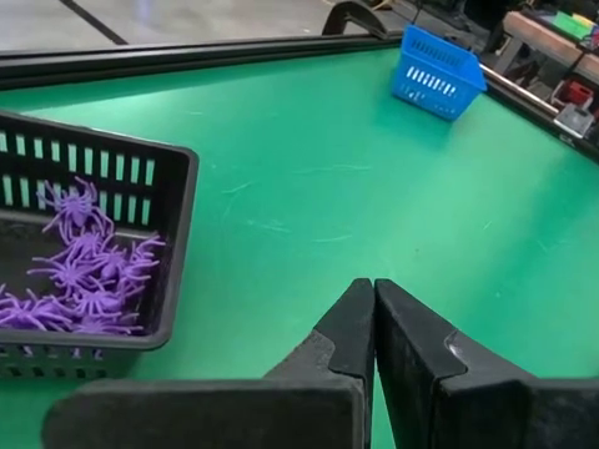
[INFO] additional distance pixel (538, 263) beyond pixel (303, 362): 27.1 cm
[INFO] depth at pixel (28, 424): 15.5 cm
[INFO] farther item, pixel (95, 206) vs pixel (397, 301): Pixel (95, 206)
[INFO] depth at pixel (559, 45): 172.4 cm
